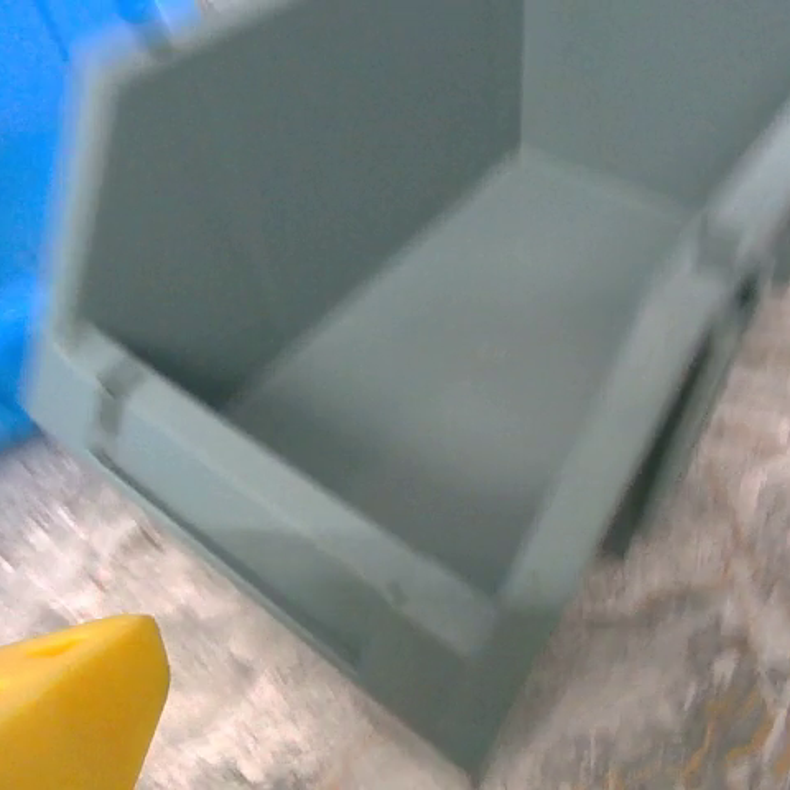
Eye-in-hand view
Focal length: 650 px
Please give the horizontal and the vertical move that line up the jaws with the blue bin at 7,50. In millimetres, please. 236 to the left / 93 up
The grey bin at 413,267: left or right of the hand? left
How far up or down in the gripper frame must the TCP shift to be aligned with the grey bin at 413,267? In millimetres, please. 5 up
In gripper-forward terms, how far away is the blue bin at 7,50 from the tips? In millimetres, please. 298
